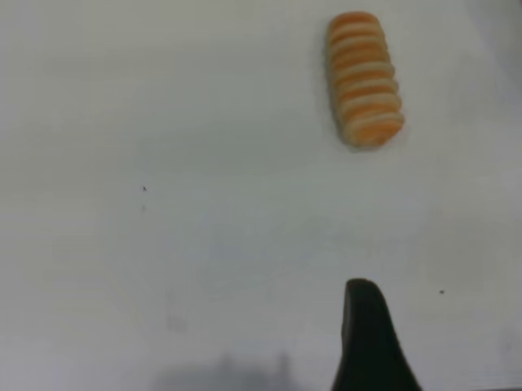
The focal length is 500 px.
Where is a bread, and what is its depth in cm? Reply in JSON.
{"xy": [364, 98], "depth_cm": 48.4}
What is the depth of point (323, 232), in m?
0.486
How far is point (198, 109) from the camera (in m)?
0.522
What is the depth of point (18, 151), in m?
0.501
